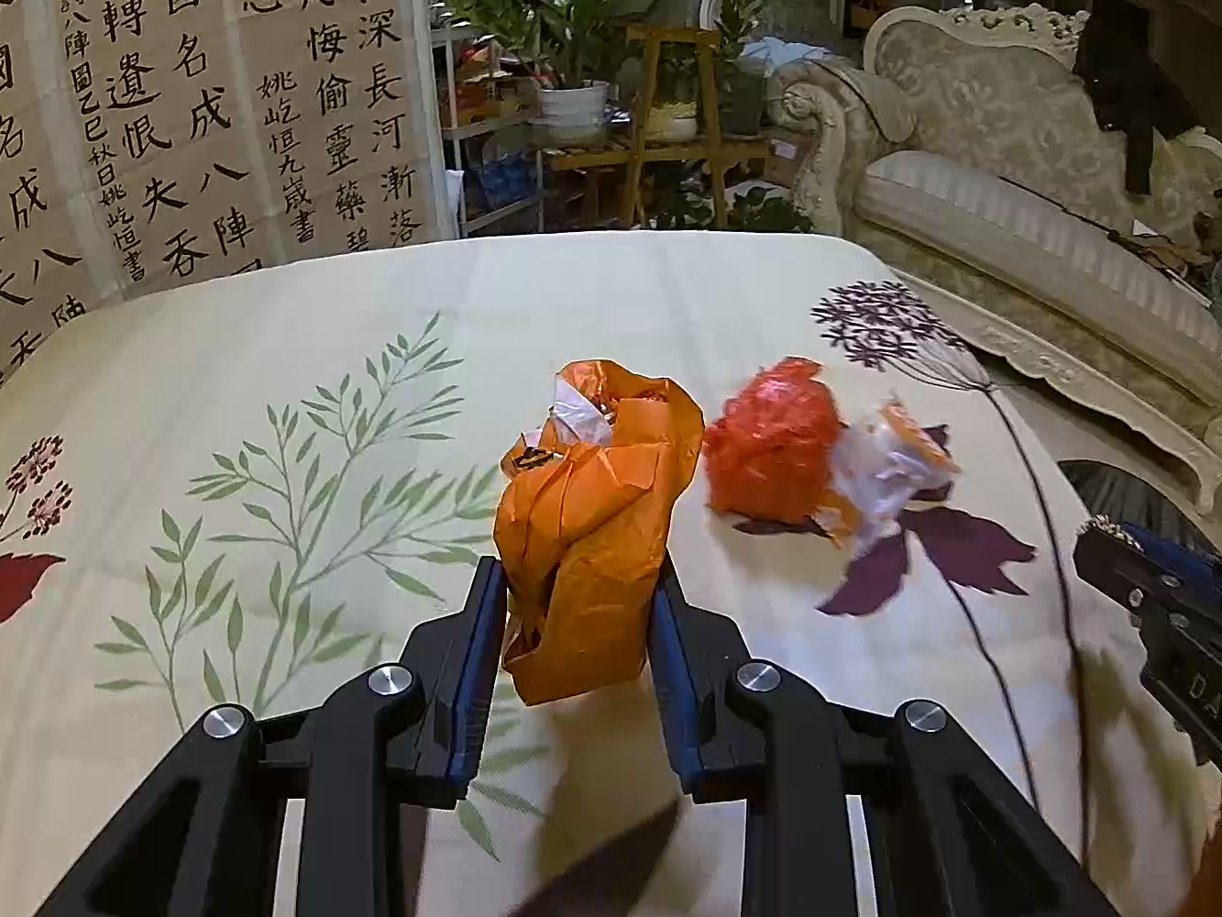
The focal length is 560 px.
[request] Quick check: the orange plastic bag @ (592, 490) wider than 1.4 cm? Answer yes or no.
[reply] Yes.
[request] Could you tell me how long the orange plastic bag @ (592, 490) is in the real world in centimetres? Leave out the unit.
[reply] 8.3
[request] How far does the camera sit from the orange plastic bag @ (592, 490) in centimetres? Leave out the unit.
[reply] 11.1
